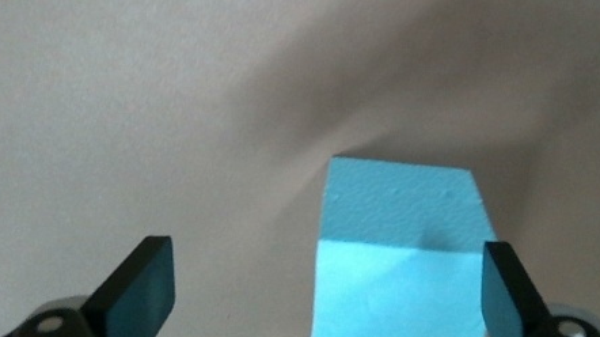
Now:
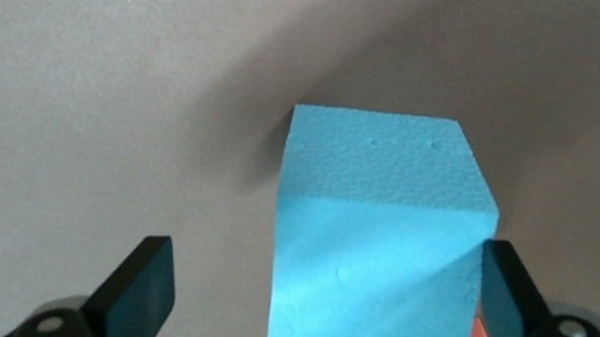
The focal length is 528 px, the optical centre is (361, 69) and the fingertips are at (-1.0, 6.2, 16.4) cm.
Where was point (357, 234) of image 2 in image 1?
[383, 272]
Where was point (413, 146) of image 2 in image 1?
[430, 195]
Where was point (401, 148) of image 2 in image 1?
[420, 197]
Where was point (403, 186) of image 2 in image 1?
[421, 232]
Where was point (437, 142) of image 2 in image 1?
[451, 191]
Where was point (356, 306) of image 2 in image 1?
[383, 333]
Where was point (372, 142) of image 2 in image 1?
[396, 191]
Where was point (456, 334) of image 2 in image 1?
out of view
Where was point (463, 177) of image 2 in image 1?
[472, 224]
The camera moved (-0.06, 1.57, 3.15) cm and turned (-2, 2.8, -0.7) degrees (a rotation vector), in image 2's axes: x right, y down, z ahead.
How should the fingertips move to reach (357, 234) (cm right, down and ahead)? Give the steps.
Match in image 1: (383, 272)
Lens distortion: small, but the shift is too small to rely on once the turn is undone
Depth: about 13.9 cm
Right of the camera = (x - centre x) * depth / focal length = (357 - 361) * 13.9 / 528 = -0.1 cm
Down from the camera = (y - centre y) * depth / focal length = (234 - 69) * 13.9 / 528 = 4.3 cm
Offset = (right, down, depth) - fingertips = (-0.1, 4.3, 13.9) - (-1.0, 6.2, 16.4) = (0.9, -1.9, -2.5) cm
If I closed now, would that point be between the fingertips? no
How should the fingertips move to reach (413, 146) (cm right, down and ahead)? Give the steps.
Match in image 1: (430, 195)
Lens distortion: small
Without the rotation = (430, 195) rotated by (2, -2.8, 0.7) degrees = (402, 176)
Shift in y = 176 - 146 = 30 px
Pixels from centre = 176 - 69 = 107 px
Depth = (focal length * move down - pixels from centre * move ahead) / shift = (528 * 1.57 - 107 * 3.15) / 30 = (828.96 - 337.05) / 30 = 491.91 / 30 = 16.4 cm
Right of the camera = (x - centre x) * depth / focal length = (413 - 361) * 16.4 / 528 = 1.6 cm
Down from the camera = (y - centre y) * depth / focal length = (146 - 69) * 16.4 / 528 = 2.4 cm
Offset = (right, down, depth) - fingertips = (1.6, 2.4, 16.4) - (-1.0, 6.2, 16.4) = (2.6, -3.8, 0.0) cm
If I closed now, would that point be between the fingertips? no
